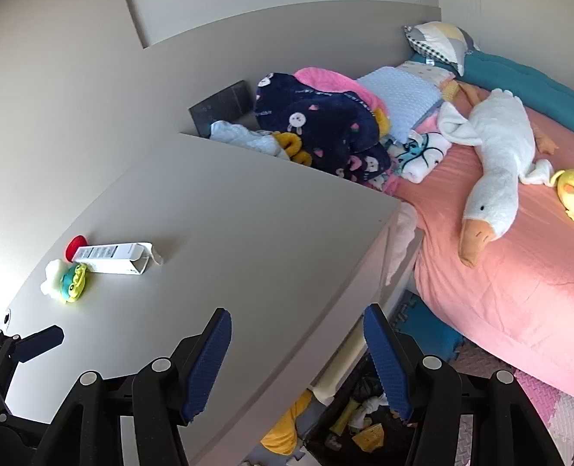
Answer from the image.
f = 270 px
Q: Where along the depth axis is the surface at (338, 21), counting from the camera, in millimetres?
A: 730 millimetres
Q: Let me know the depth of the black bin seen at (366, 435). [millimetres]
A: 618 millimetres
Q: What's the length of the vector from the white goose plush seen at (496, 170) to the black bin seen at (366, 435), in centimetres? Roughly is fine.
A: 86 centimetres
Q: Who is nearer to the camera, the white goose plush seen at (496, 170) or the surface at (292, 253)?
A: The surface at (292, 253)
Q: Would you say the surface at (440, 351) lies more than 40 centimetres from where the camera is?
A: Yes
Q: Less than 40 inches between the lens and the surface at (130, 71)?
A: Yes
